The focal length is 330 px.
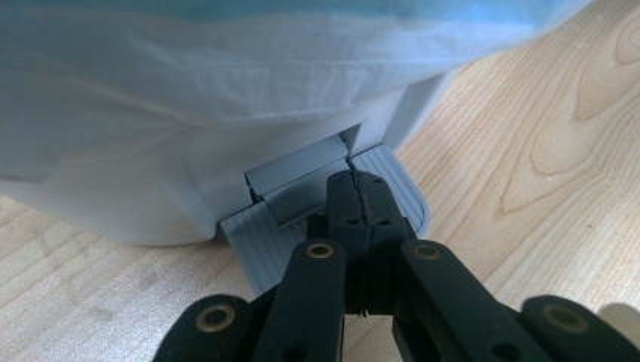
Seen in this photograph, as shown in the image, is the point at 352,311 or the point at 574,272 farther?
the point at 574,272

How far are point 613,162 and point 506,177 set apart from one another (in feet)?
0.18

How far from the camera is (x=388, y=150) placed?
0.407 feet

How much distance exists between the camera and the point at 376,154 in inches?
4.83

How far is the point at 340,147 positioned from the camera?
0.355ft

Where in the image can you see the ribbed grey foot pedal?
(388, 177)

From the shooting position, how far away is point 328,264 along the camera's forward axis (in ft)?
0.21

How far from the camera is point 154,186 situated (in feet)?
0.22

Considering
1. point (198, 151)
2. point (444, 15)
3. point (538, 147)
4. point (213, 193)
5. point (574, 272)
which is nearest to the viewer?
point (444, 15)

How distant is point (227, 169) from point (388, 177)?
0.06 m

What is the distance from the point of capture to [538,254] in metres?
0.12

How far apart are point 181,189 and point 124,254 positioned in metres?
0.06

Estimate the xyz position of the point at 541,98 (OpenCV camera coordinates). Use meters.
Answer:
(0.106, -0.040, 0.156)

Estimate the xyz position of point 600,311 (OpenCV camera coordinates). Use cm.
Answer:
(10.0, 4.7, 11.6)

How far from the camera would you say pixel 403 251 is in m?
0.07

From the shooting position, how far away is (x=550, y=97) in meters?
0.16

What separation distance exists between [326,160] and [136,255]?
74 millimetres

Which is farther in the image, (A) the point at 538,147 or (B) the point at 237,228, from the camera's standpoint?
(A) the point at 538,147
